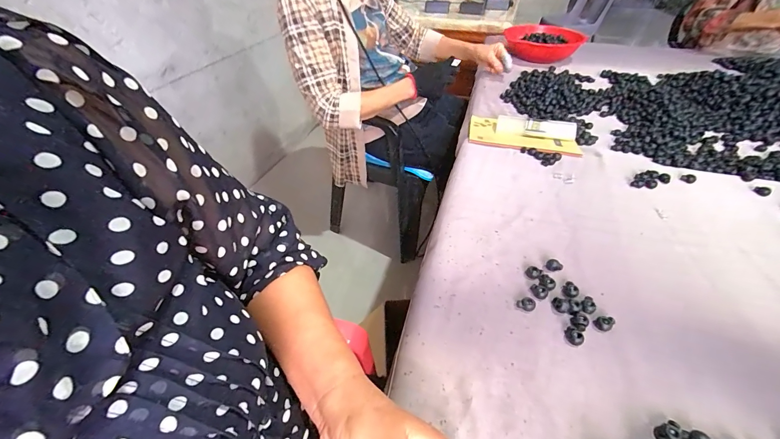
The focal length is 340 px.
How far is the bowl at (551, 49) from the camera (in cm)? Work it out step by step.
Edges: (503, 33), (589, 38)
True size ≈ 28.0 cm
Size in the image = √((589 − 503)² + (38 − 33)²) = 86 px
Distance = focal length × true size ÷ size in the image = 340 × 28.0 ÷ 86 = 110.7 cm
